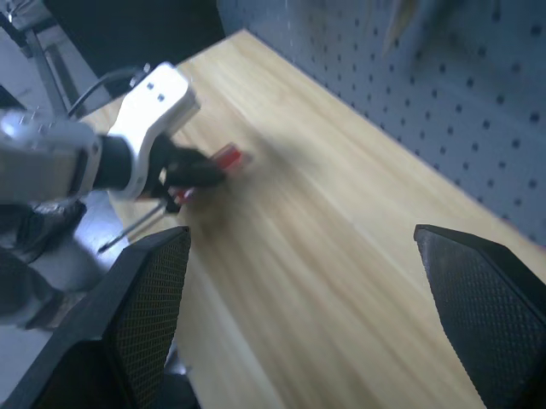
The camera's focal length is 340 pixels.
Input: From the viewpoint of this shot, is the surface at 163,339 under 110 mm away?
1. No
2. Yes
Output: 2
Input: I want to know how far the surface at 393,258 is from the camera.
1. 632 mm
2. 910 mm
3. 439 mm
4. 305 mm
Output: 4
Input: Tell me the distance between the camera and the surface at 293,216.
1. 187 mm
2. 1182 mm
3. 346 mm
4. 639 mm
Output: 3
Input: What's the camera depth reading for the surface at 425,31?
1. 128 mm
2. 1273 mm
3. 275 mm
4. 591 mm
Output: 3
